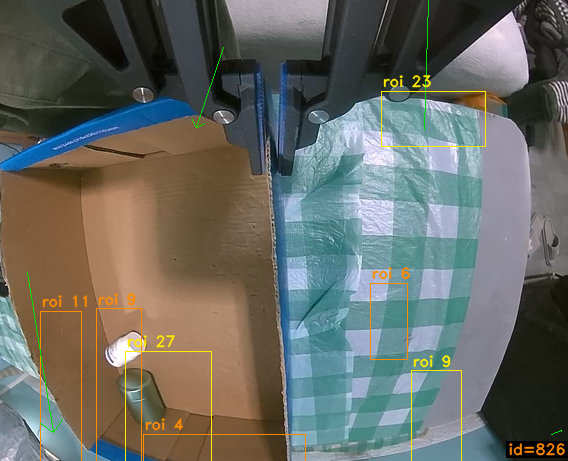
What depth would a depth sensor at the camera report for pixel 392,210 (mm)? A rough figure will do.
about 210 mm
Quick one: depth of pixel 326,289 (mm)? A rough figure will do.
about 220 mm
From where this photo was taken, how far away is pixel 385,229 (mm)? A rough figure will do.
about 212 mm
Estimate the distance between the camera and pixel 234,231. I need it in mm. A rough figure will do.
about 218 mm
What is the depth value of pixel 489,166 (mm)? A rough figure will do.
about 197 mm
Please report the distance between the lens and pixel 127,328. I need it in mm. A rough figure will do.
about 236 mm
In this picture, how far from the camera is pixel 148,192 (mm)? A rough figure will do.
about 217 mm
